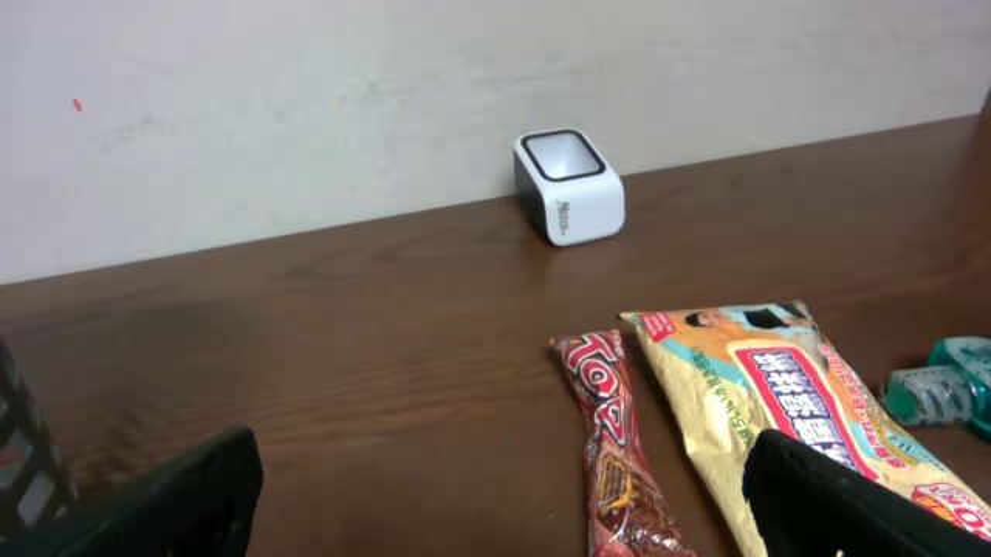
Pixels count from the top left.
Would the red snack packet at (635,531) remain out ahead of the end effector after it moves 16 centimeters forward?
No.

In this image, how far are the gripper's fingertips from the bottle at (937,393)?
About 12.5 inches.

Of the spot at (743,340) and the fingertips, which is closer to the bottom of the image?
The fingertips.

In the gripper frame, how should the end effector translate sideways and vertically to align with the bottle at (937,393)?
Right: 9.9 inches; down: 4.4 inches.

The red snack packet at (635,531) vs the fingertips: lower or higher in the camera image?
Lower.

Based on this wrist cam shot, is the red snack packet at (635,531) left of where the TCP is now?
No.

